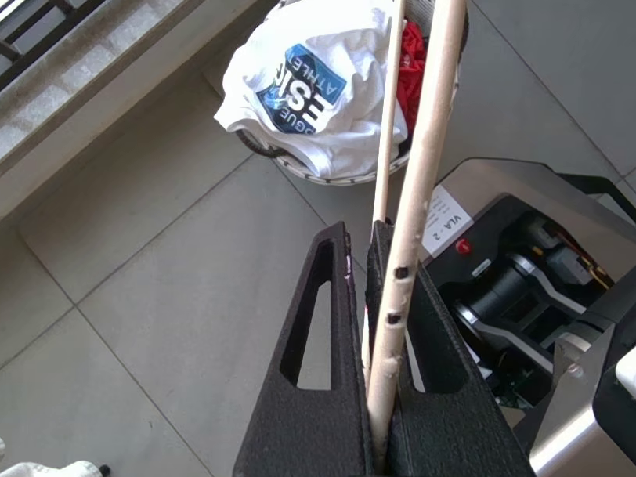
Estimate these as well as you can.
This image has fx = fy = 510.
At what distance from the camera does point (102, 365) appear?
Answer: The photo places point (102, 365) at a depth of 1.230 m.
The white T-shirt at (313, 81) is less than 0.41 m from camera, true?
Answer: no
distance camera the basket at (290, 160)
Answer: The estimated depth of the basket at (290, 160) from the camera is 0.895 m.
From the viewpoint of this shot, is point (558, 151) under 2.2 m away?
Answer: yes
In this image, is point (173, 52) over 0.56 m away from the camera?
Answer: yes
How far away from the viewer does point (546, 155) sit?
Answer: In camera coordinates, point (546, 155) has a depth of 1.198 m.
